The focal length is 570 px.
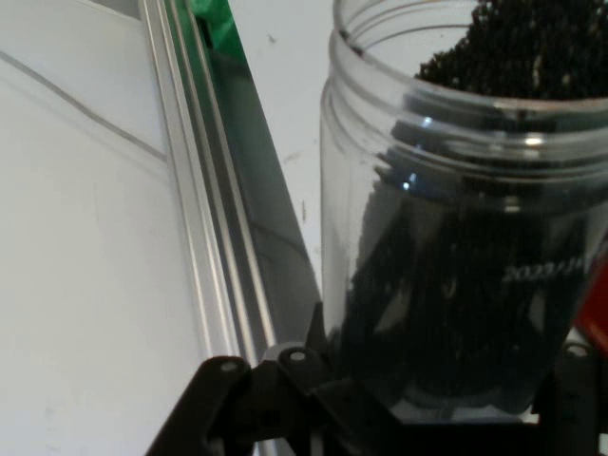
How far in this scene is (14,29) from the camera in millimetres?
702

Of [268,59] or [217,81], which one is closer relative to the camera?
[268,59]

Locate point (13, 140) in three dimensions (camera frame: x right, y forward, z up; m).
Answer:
(-0.310, 0.618, 0.093)

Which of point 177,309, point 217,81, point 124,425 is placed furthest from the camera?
point 217,81

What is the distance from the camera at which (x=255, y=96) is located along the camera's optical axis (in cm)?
90.2

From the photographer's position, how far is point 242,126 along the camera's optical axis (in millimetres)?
838

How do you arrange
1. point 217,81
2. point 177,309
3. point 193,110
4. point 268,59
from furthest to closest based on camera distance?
1. point 217,81
2. point 193,110
3. point 177,309
4. point 268,59

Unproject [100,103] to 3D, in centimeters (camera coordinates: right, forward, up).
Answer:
(-25.4, 72.1, 15.6)

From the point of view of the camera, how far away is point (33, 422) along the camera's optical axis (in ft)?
1.550

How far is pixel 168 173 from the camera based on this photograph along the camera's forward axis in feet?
2.324

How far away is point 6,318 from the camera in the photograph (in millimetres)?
510

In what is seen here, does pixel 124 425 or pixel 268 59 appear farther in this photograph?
pixel 268 59

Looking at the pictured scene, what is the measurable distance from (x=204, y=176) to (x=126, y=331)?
0.189m

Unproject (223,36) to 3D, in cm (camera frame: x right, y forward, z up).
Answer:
(-11.4, 81.7, 27.1)

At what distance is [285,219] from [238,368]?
65.8 cm

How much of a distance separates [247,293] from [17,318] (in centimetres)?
20.7

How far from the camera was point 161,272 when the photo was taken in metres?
0.630

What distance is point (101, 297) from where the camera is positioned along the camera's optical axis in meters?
0.573

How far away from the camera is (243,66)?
90.9 cm

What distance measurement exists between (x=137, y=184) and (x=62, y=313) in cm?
19.5

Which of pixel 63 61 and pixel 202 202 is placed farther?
pixel 63 61

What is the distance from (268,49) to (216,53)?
0.306m

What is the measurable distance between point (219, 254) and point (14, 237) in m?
0.195
